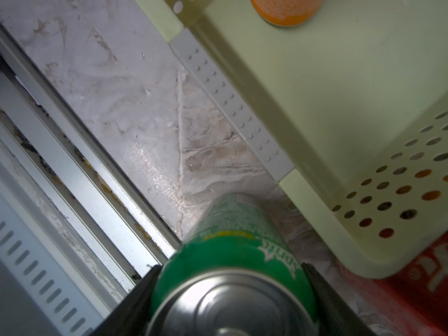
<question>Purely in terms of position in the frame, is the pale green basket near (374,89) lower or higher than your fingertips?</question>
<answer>In the frame, the pale green basket near (374,89) appears higher than the fingertips.</answer>
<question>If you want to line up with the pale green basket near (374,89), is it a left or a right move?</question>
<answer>Hmm, right.</answer>
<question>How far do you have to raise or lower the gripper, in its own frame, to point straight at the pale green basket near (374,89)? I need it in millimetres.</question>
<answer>It's 71 mm up in the gripper's frame.</answer>
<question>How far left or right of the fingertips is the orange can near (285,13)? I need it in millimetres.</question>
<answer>Should be 39 mm to the right.</answer>
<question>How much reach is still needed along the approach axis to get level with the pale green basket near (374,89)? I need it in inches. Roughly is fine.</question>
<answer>Around 5 in to go.</answer>
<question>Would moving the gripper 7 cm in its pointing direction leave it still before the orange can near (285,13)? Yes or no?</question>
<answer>Yes.</answer>
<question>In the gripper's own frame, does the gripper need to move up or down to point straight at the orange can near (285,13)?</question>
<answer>Move up.</answer>
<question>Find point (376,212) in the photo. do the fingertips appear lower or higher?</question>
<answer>In the photo, the fingertips appear lower than point (376,212).</answer>
